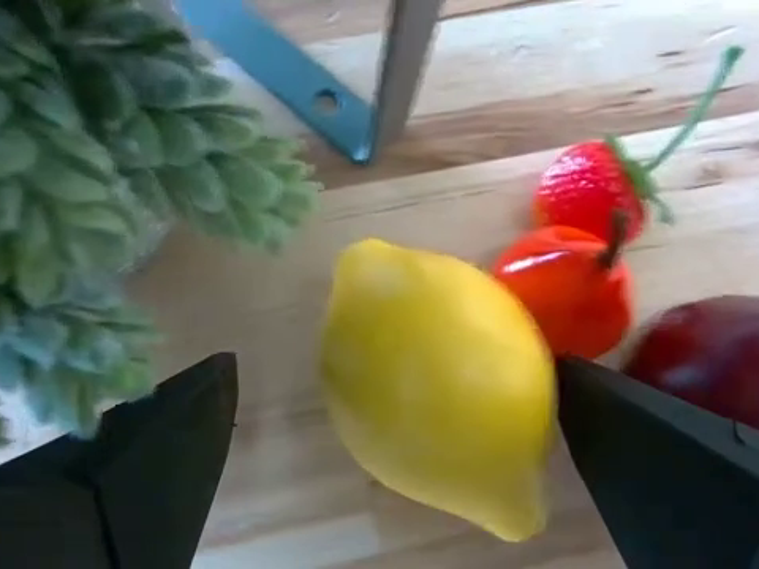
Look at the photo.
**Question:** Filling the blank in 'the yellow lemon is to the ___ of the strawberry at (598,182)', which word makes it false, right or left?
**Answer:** right

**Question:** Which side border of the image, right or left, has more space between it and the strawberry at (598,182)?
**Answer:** left

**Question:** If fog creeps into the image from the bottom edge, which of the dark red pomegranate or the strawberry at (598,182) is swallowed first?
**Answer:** the dark red pomegranate

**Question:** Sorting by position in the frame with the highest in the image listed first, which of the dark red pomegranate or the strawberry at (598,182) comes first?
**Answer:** the strawberry

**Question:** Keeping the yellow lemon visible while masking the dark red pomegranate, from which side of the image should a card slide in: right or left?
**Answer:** right

